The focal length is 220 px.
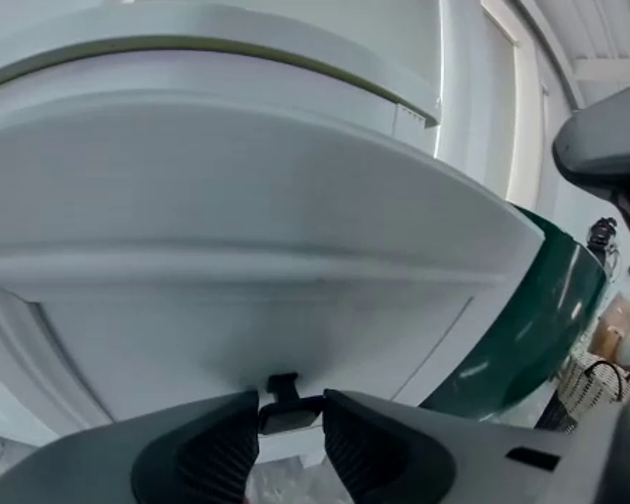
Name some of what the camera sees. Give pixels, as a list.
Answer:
- small dark handle (289, 407)

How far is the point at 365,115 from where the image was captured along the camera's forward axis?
0.731 ft

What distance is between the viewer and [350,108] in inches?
8.45

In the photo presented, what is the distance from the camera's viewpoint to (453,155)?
1.01m

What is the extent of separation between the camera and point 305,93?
0.643 ft

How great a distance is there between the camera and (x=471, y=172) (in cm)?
98.5

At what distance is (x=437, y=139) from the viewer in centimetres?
106.9
